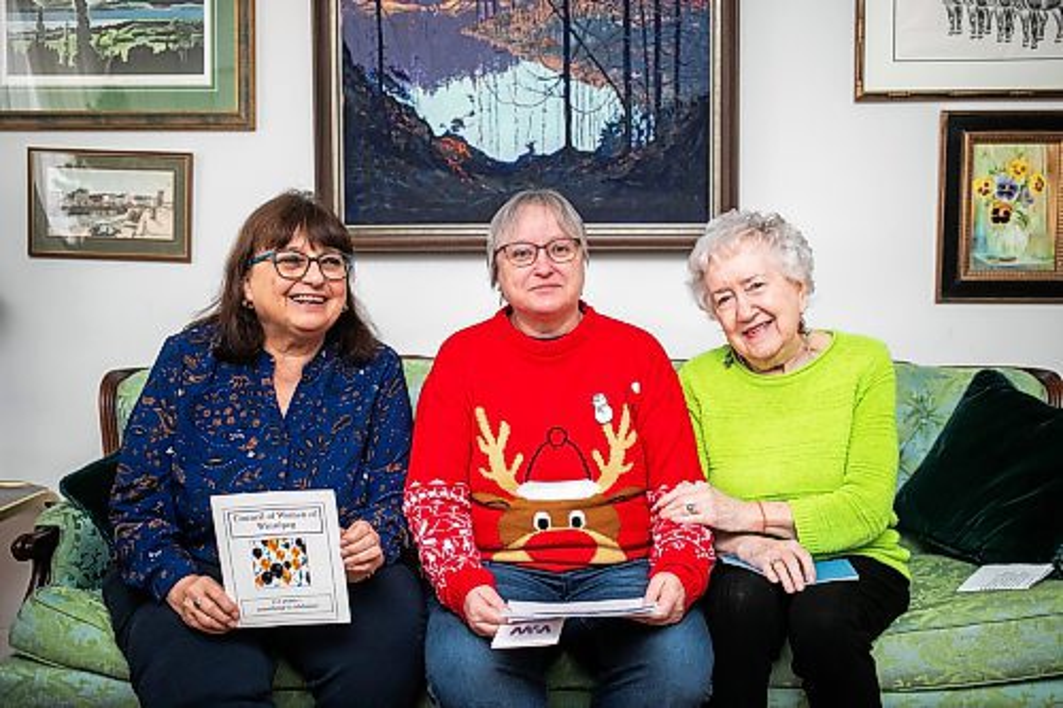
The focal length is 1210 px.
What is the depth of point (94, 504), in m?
2.312
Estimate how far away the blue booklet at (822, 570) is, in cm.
212.9
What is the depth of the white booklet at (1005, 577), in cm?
229.1
